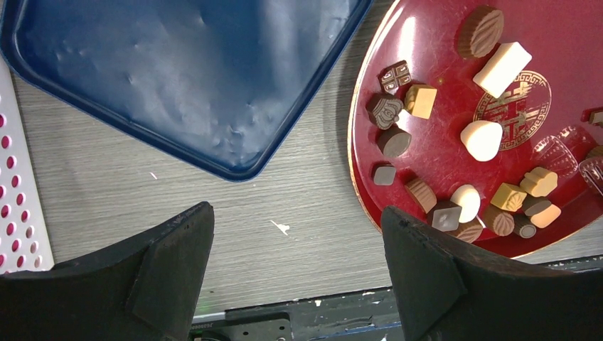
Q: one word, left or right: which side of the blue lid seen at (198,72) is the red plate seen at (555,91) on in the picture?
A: right
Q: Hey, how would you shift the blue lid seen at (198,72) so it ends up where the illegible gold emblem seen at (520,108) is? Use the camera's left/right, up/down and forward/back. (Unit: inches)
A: right: 10.3, down: 0.6, forward: 1.7
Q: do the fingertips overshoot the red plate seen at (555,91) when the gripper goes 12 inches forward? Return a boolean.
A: True
